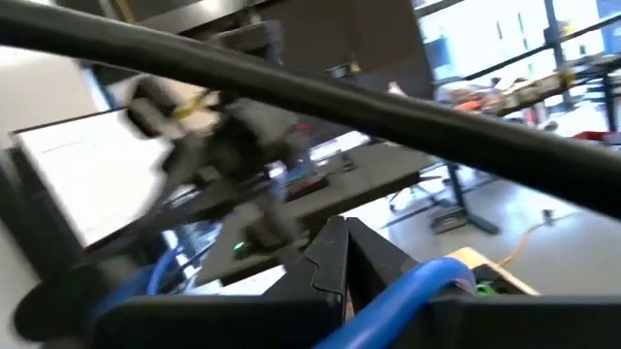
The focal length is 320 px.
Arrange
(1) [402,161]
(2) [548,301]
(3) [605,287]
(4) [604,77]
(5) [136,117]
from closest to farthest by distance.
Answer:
(2) [548,301]
(5) [136,117]
(1) [402,161]
(3) [605,287]
(4) [604,77]

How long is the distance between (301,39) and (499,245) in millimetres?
2657

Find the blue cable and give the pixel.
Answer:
(426,281)

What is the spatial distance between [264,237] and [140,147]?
9.807ft

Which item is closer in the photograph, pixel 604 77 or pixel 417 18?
pixel 604 77

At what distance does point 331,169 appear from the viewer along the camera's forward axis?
1.164m

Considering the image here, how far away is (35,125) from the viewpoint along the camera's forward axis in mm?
2397

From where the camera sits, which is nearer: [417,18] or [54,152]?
[54,152]

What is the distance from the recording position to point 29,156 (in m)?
2.129

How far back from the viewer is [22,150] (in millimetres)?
2113

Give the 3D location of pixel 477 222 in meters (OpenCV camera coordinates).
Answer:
(1.222, 0.354, 2.357)

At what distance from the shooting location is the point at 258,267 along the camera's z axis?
0.904 meters

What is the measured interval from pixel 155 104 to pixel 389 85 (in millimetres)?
3493

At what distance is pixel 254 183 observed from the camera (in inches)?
10.41

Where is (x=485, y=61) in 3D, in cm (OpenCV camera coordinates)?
(204.2, -138.1, 374.7)

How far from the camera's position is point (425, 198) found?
3132 millimetres

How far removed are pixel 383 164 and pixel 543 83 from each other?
5.585ft

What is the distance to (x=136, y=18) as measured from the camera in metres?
3.070
